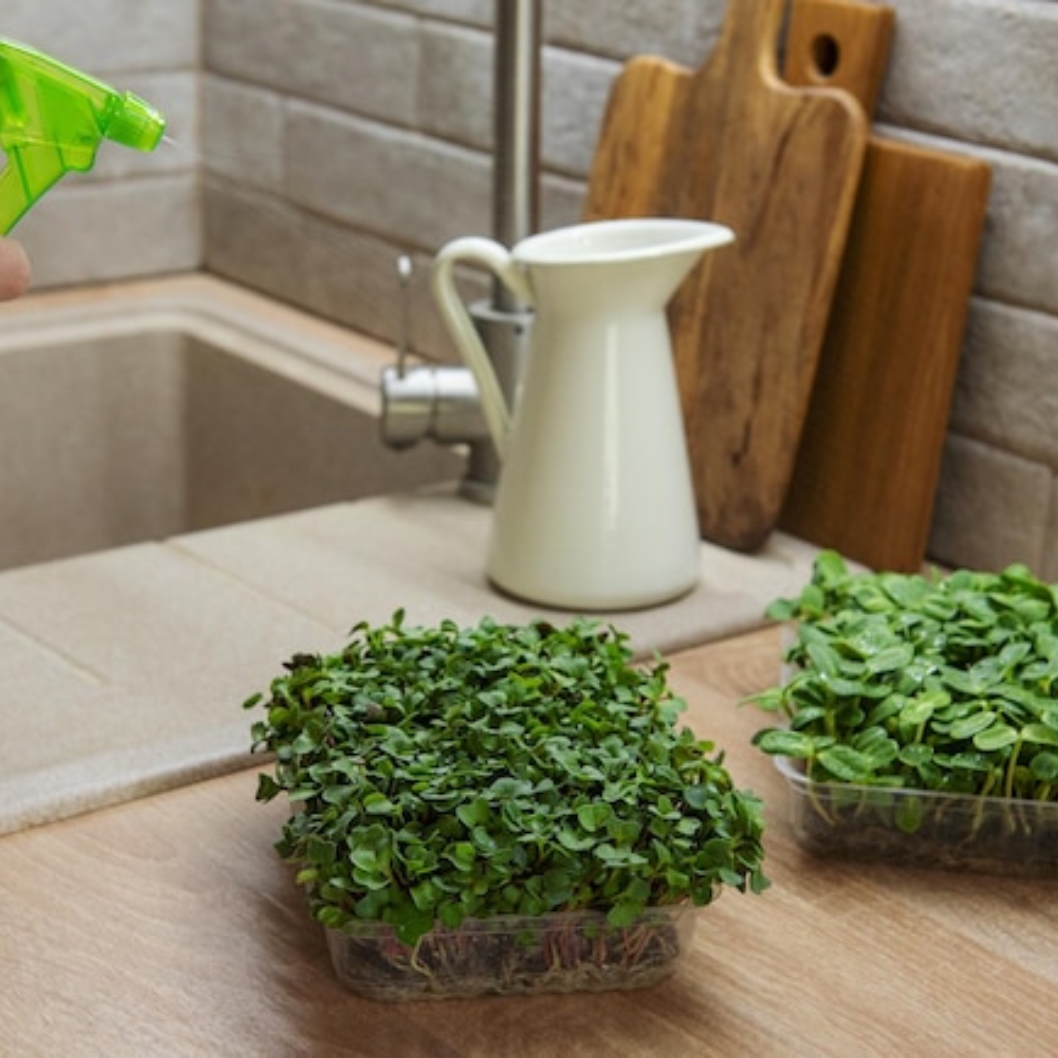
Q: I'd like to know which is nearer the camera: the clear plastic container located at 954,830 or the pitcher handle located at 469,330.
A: the clear plastic container
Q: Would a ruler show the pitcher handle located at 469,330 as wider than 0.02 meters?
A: yes
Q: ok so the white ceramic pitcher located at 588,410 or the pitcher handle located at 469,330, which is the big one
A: the white ceramic pitcher
